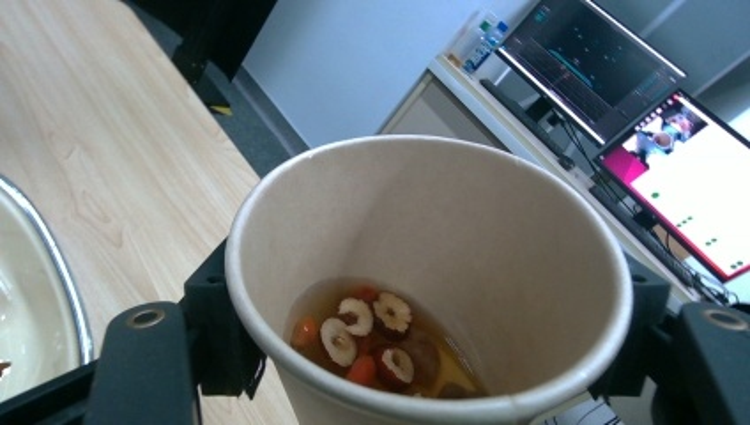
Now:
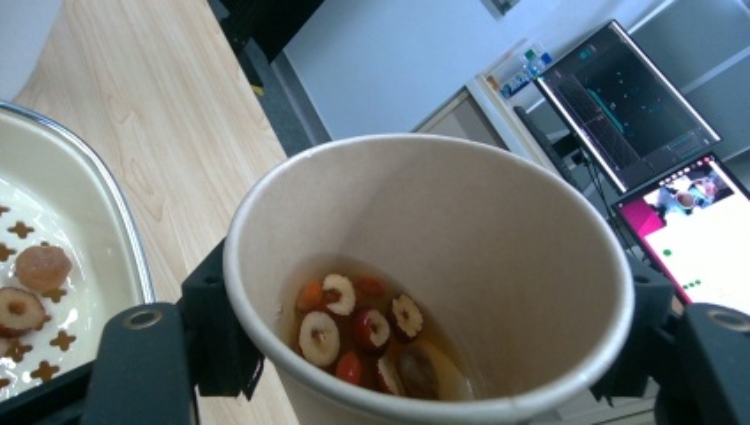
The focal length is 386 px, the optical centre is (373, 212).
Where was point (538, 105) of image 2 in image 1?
[505, 75]
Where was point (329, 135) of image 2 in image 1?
[304, 141]
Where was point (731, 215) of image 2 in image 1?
[710, 146]
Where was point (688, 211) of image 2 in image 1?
[668, 150]
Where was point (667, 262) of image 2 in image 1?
[657, 204]
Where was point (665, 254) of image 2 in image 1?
[654, 196]
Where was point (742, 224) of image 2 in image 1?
[721, 153]
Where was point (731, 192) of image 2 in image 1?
[705, 123]
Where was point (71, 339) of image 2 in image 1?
[6, 364]
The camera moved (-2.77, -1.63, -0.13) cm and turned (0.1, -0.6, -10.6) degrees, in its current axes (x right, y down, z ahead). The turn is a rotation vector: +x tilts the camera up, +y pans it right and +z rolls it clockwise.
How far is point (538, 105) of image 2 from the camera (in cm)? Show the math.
Match in image 1: (505, 75)
Lens distortion: small
Without the rotation = (505, 75) rotated by (-0.1, 0.6, 10.6) degrees = (532, 102)
Parallax in x = 532 - 538 = -6 px, too small to triangulate
Estimated depth ≈ 178.6 cm
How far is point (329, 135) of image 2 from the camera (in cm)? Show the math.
Match in image 1: (304, 141)
Lens distortion: small
Without the rotation = (304, 141) rotated by (-0.1, 0.6, 10.6) degrees = (322, 131)
Parallax in x = 322 - 329 = -7 px, too small to triangulate
Estimated depth ≈ 167.1 cm
